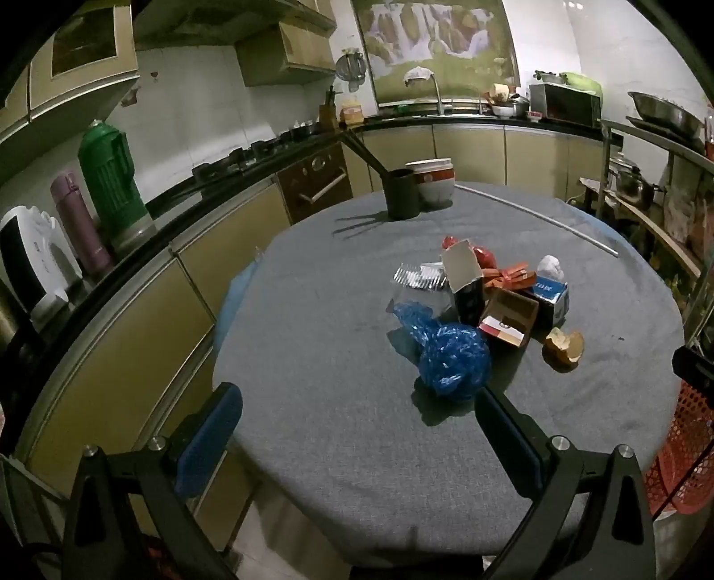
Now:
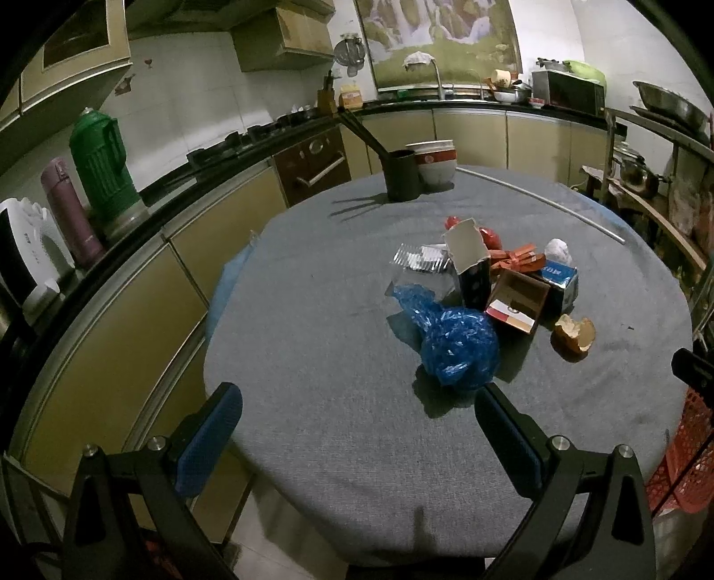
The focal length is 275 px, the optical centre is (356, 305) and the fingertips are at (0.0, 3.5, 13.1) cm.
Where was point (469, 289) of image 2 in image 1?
[464, 306]
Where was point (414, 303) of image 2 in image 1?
[413, 319]
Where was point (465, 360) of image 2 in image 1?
[459, 372]
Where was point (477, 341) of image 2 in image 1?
[470, 355]
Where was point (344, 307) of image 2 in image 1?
[347, 323]
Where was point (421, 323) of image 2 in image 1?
[419, 338]
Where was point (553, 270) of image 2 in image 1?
[544, 286]
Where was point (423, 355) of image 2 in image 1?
[421, 368]
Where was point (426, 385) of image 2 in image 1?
[424, 395]
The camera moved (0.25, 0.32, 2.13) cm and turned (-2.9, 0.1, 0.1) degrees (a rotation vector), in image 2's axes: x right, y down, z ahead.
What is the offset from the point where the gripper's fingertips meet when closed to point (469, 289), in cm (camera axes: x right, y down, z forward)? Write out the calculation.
Match in image 1: (464, 306)
Lens distortion: small
With the camera's turn undone = (464, 306) rotated by (2.9, -0.1, -0.1) degrees = (464, 292)
Shift in x = 464 - 469 = -5 px, too small to triangulate
Estimated depth ≈ 25.7 cm
Right of the camera ≈ 11.3 cm
Down from the camera ≈ -1.6 cm
Offset = (right, down, depth) - fingertips = (11.3, -1.6, 25.7) - (0.0, 3.5, 13.1) = (11.3, -5.1, 12.6) cm
Between the fingers? no
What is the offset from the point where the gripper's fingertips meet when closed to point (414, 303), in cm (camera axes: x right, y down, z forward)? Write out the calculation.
Match in image 1: (413, 319)
Lens distortion: small
With the camera's turn undone = (413, 319) rotated by (2.9, -0.1, -0.1) degrees = (412, 305)
Shift in x = 412 - 414 = -2 px, too small to triangulate
Estimated depth ≈ 27.7 cm
Right of the camera ≈ 6.0 cm
Down from the camera ≈ -0.3 cm
Offset = (right, down, depth) - fingertips = (6.0, -0.3, 27.7) - (0.0, 3.5, 13.1) = (6.0, -3.8, 14.6) cm
Between the fingers? no
